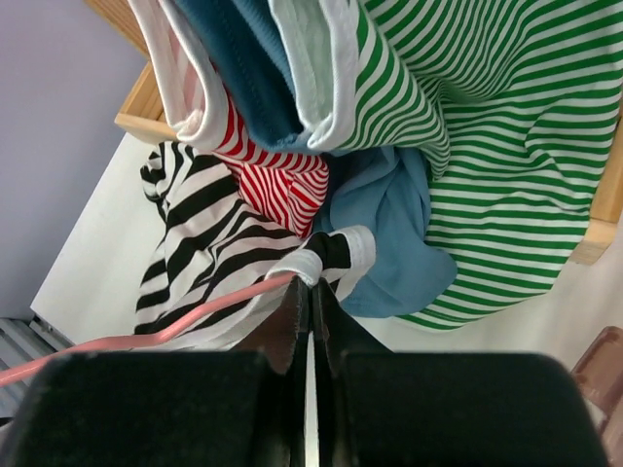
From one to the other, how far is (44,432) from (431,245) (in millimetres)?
290

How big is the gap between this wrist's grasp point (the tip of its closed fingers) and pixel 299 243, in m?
0.175

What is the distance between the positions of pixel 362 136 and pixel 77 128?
583 mm

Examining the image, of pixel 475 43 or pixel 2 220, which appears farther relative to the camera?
pixel 2 220

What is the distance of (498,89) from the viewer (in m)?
0.276

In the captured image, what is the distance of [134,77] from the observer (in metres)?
0.623

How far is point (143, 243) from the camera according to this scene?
494 millimetres

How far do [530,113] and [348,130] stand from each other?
0.658 ft

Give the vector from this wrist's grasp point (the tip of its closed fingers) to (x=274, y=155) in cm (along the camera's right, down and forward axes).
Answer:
(-1.7, -5.8, 3.0)

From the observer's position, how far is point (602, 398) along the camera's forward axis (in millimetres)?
168

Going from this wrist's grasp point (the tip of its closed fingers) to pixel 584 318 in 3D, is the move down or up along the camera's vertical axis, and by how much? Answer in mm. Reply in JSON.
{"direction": "down", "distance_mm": 40}

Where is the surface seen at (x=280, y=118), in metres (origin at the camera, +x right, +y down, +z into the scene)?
(-0.013, -0.047, 0.149)

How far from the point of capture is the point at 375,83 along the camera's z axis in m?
0.135

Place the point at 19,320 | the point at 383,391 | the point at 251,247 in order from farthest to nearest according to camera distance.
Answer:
the point at 19,320 > the point at 251,247 > the point at 383,391

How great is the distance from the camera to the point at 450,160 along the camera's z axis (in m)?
0.285

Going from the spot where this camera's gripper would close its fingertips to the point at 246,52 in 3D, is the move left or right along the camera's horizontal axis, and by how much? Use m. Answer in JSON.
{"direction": "left", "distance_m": 0.022}

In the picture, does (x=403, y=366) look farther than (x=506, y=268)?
No

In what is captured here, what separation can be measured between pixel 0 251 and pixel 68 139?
0.188 metres

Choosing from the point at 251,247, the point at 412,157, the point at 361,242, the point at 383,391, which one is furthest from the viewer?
the point at 251,247

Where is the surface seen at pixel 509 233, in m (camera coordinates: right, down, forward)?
(0.137, -0.003, 0.266)

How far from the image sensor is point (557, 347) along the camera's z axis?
10.95 inches

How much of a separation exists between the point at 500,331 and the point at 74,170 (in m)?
0.624

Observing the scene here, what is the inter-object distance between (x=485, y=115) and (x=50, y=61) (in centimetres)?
57.1

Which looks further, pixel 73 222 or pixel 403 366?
pixel 73 222

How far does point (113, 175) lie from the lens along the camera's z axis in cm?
57.1

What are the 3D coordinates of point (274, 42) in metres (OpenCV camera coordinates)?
(-0.014, -0.065, 0.126)

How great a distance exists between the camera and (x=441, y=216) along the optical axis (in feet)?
0.932
